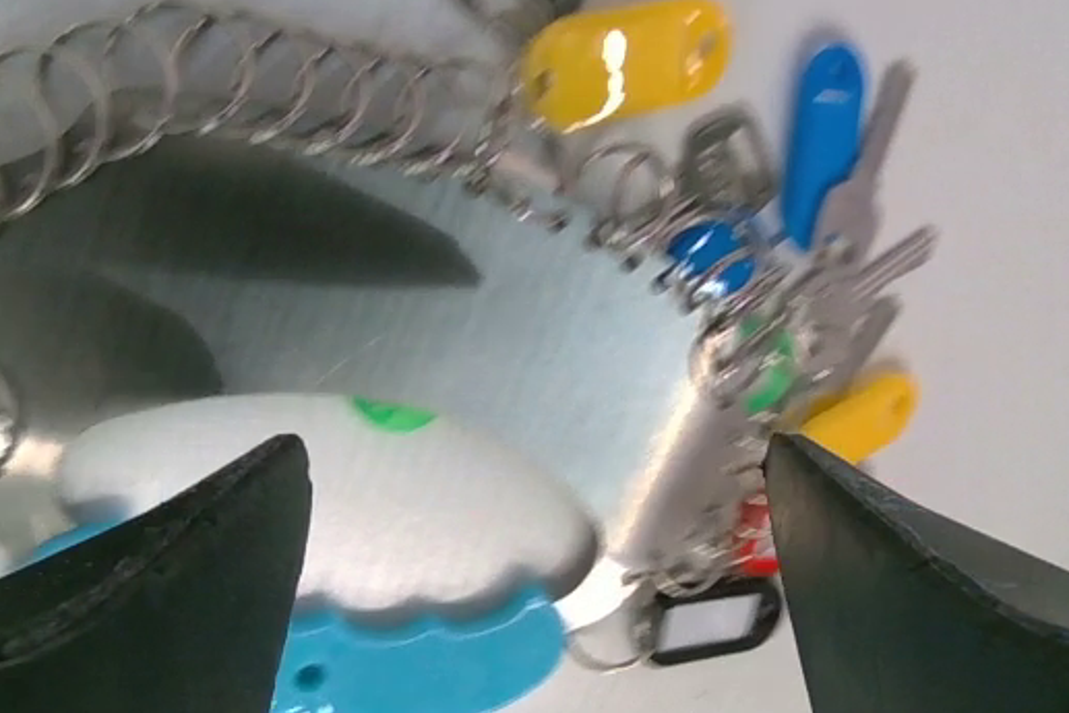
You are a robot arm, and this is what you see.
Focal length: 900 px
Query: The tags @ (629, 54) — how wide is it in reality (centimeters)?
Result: 2.1 cm.
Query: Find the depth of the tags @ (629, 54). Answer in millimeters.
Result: 175 mm.
